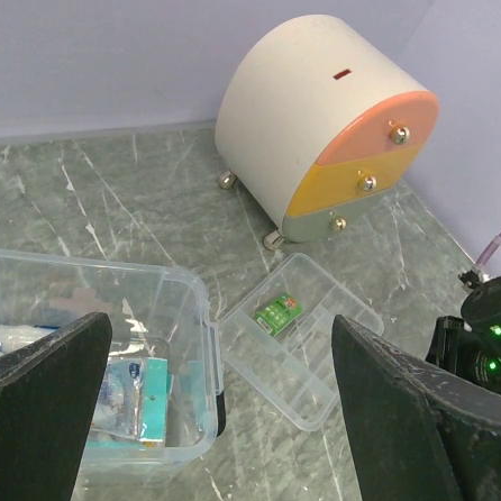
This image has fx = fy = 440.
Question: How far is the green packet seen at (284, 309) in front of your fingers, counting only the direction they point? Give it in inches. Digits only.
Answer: 9.1

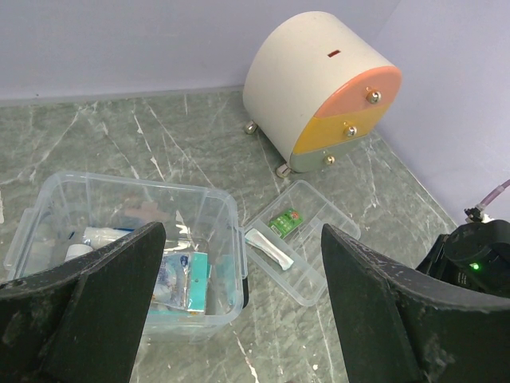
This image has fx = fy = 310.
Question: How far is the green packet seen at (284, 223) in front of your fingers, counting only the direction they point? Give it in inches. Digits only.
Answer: 8.7

